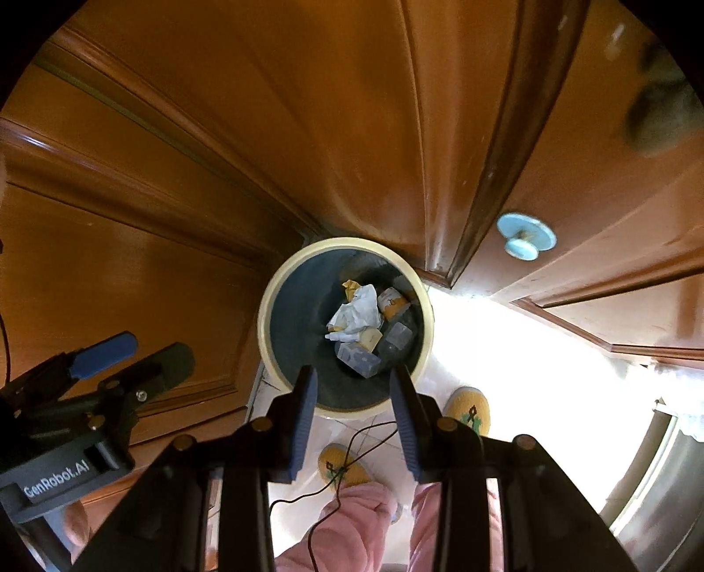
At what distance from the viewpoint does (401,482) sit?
1.635 feet

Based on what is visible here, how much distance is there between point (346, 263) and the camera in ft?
1.41

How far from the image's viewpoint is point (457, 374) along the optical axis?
1.650 feet

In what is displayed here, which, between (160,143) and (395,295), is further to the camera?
(395,295)

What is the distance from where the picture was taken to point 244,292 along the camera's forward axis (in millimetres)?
436

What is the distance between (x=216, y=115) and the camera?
13.9 cm

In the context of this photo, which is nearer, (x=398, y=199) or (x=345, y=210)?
(x=398, y=199)

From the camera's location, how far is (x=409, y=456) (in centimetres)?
7.7

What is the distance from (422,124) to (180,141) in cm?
24.6

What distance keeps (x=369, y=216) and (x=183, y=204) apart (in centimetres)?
21.7

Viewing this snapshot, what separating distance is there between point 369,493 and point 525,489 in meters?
0.52

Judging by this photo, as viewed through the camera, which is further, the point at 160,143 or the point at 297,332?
the point at 297,332

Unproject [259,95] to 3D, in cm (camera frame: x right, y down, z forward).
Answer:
(-5.0, -11.1, 10.7)

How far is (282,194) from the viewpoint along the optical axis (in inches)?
12.10

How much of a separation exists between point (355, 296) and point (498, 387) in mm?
349

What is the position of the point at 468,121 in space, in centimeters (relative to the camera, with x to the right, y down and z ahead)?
(4.4, -6.9, 7.9)

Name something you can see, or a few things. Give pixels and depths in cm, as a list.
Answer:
- crumpled white paper (357,314): 49.2 cm

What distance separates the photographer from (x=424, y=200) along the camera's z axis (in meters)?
0.17
